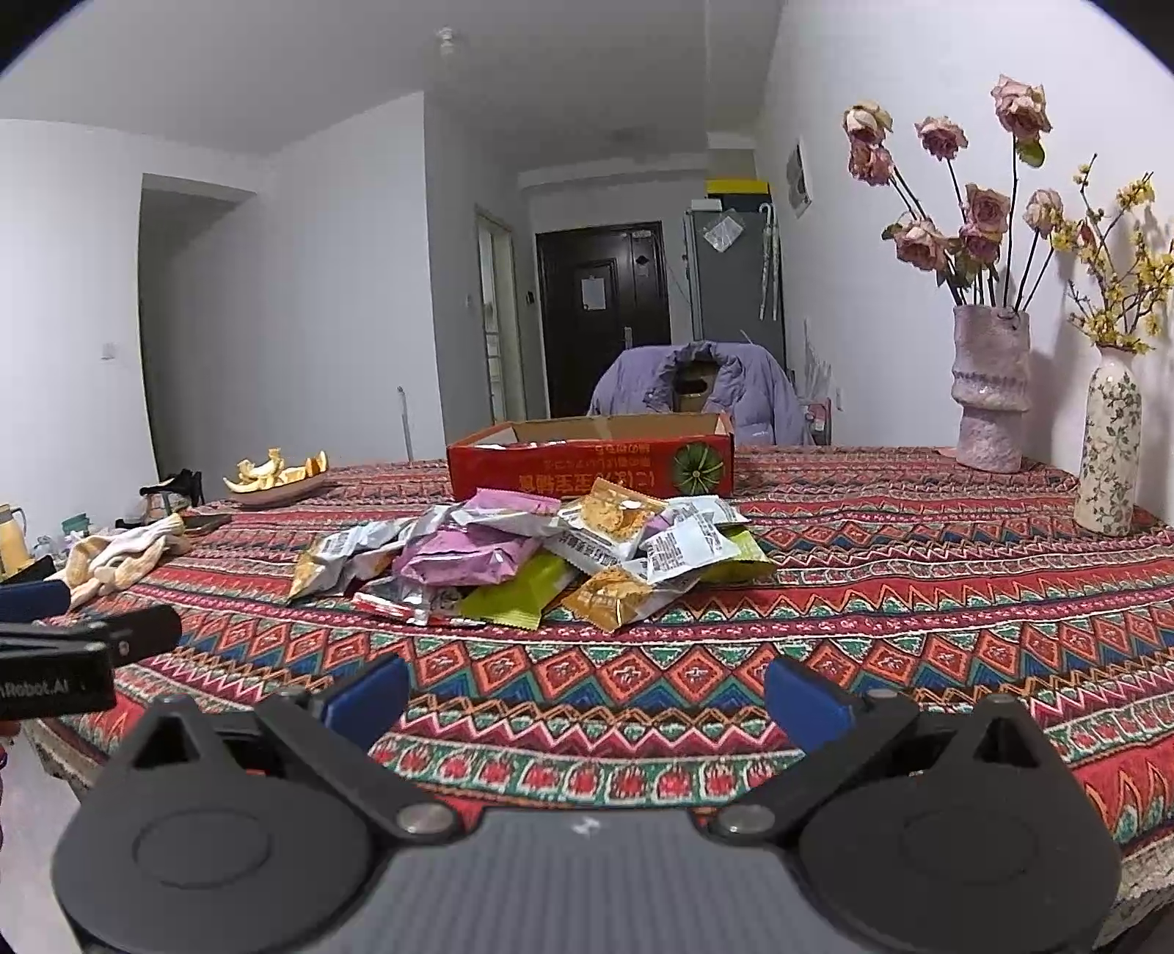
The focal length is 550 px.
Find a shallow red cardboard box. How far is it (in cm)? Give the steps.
Pixel: (662, 455)
Edges: (447, 458), (733, 454)
Size in pixels = sqrt((733 - 447)^2 + (458 - 454)^2) = 286 px
Physical size: about 32.2 cm
Depth = focal length * physical size / size in pixels = 550 * 32.2 / 286 = 61.9 cm
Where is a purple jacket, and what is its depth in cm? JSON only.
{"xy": [752, 389], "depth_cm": 135.9}
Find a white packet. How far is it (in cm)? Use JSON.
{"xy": [690, 544], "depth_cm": 34.8}
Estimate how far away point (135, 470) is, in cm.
212.5
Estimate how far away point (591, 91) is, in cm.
264.8
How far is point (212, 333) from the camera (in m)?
3.064
